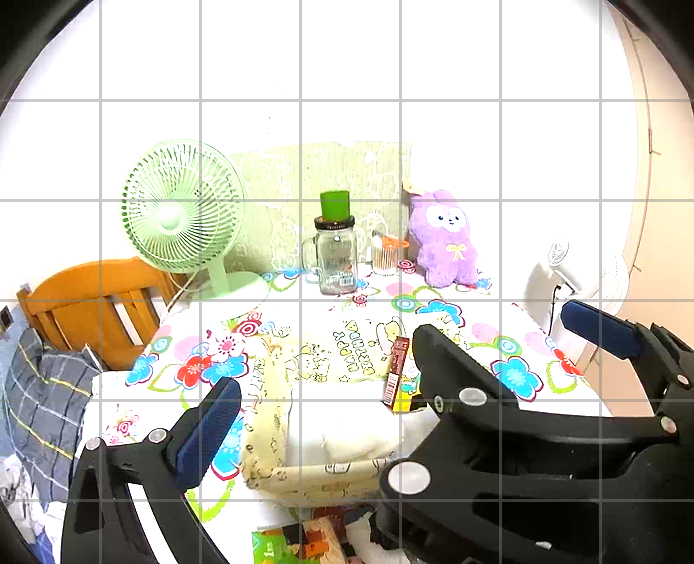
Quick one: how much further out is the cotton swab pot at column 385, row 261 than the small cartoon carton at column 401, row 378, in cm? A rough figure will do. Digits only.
30
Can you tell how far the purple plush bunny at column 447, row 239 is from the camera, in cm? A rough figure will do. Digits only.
49
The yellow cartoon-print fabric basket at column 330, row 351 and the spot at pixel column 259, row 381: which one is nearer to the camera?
spot at pixel column 259, row 381
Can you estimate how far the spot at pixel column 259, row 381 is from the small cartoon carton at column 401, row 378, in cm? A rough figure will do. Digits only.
13
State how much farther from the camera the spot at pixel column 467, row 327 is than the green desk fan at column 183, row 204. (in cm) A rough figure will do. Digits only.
11
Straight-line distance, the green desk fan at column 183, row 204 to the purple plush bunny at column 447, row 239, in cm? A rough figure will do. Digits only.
46
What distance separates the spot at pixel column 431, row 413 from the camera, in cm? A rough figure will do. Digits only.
26
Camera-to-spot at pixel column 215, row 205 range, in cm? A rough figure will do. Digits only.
32
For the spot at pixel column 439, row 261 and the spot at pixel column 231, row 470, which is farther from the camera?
spot at pixel column 439, row 261
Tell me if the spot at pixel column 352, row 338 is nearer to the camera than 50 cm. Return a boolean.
true
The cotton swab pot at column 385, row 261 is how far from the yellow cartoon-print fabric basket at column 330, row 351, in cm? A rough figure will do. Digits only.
32
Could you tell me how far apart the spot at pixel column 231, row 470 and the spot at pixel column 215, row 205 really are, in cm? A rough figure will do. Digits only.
33
